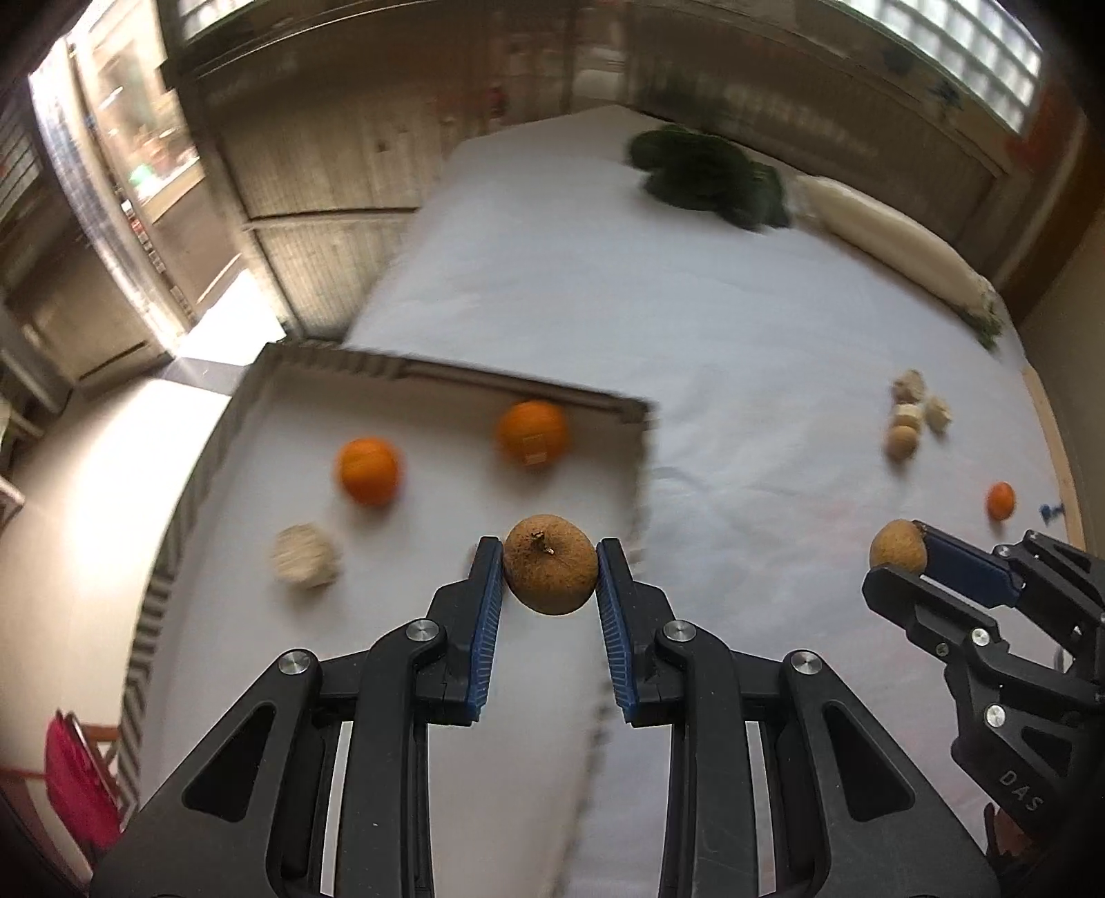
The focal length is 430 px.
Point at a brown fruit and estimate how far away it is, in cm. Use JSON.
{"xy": [550, 562], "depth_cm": 10.7}
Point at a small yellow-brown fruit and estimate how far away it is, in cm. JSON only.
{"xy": [899, 543], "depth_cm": 10.7}
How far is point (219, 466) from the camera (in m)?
0.19
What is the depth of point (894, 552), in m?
0.11
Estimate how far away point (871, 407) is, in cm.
24.5
